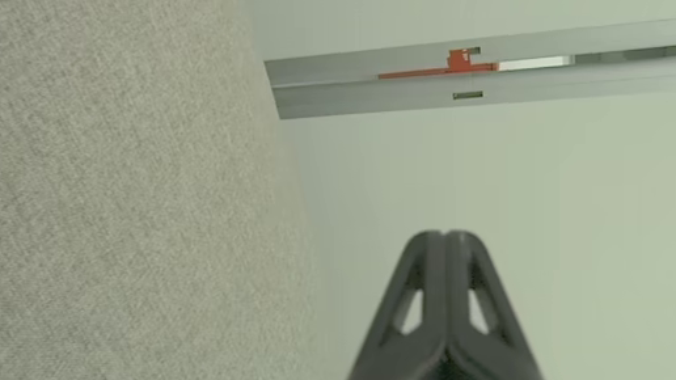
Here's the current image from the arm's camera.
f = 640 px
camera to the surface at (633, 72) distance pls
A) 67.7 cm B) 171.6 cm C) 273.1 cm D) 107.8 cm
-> A
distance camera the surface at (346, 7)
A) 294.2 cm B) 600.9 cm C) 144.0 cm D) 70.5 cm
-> D
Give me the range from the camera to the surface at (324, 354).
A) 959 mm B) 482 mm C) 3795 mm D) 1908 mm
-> B
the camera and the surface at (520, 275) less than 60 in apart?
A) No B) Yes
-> B
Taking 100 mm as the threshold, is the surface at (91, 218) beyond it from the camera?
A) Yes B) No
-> A
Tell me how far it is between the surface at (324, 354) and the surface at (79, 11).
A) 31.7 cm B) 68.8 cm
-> A
